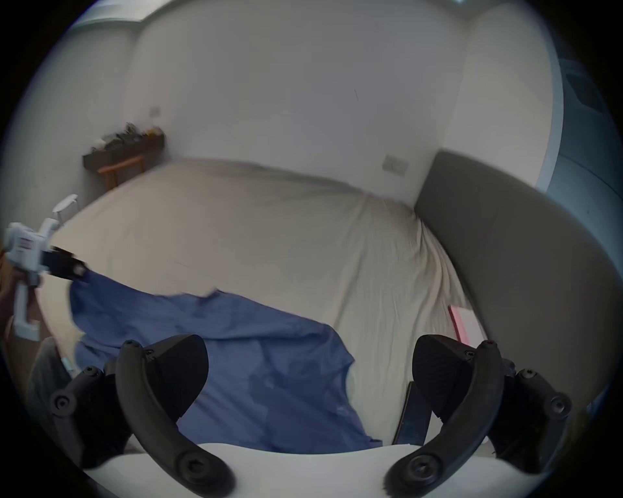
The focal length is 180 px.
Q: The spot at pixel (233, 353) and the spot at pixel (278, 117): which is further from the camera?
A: spot at pixel (278, 117)
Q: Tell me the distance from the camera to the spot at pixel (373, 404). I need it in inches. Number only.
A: 9.8
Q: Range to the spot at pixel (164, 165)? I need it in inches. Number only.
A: 39.1
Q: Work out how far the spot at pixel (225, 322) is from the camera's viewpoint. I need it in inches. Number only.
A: 12.8
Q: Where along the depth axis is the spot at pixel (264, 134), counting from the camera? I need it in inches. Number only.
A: 43.4
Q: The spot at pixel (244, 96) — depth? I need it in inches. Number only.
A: 37.0
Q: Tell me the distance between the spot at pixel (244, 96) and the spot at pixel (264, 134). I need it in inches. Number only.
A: 13.5
